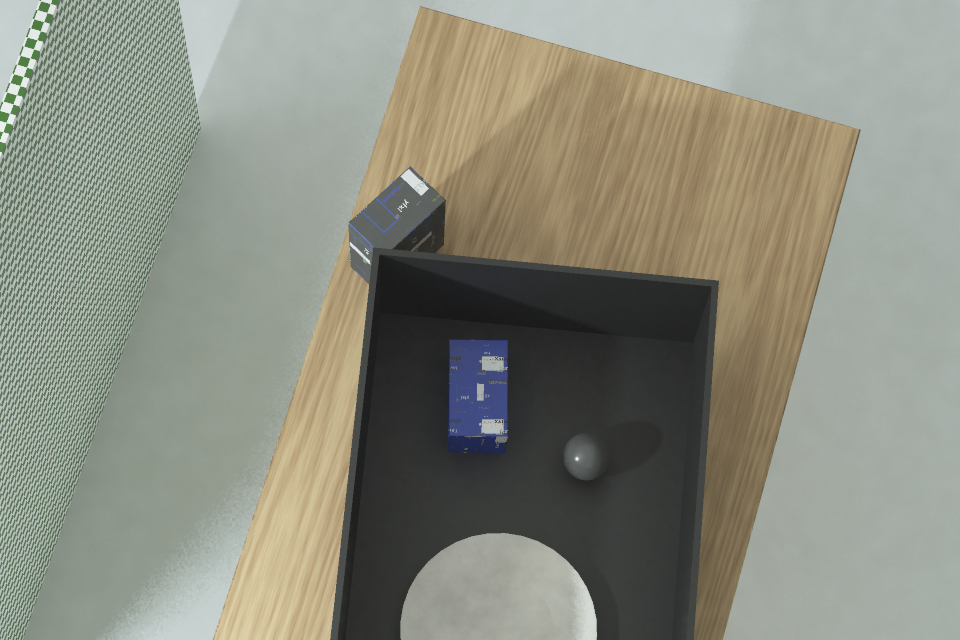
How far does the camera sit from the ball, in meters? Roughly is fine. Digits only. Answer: 3.4
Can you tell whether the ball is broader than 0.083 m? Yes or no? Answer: no
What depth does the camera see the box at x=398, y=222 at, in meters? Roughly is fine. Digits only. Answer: 3.4
